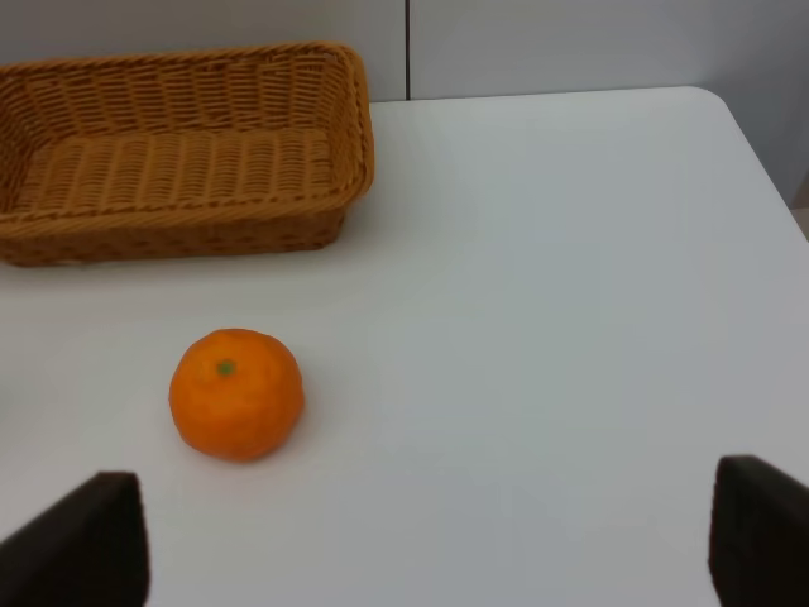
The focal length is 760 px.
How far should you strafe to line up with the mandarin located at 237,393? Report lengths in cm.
left 9.3 centimetres
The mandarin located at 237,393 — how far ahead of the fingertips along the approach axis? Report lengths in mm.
264 millimetres
